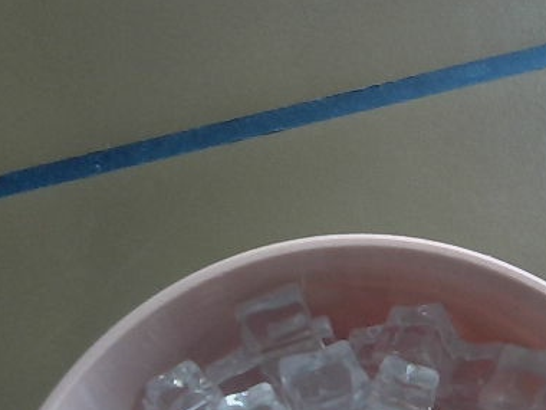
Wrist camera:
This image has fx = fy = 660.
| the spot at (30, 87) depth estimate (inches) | 12.0 |
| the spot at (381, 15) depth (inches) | 11.5 |
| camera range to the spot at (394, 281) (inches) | 8.0 |
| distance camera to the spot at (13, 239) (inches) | 11.6 |
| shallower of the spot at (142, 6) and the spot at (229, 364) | spot at (229, 364) |
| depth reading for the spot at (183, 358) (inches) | 8.7 |
